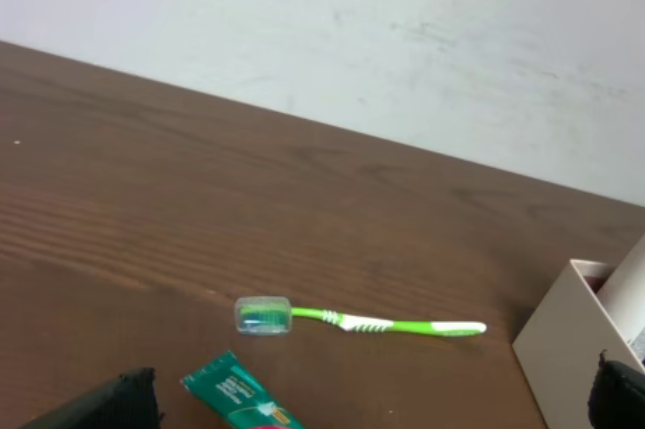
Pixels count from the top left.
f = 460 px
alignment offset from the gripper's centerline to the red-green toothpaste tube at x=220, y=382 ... 8.3 cm to the left, 12.0 cm down.
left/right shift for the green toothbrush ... 6.8 cm to the left.
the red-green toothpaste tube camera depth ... 25.8 cm.
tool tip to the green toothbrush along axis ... 17.9 cm.
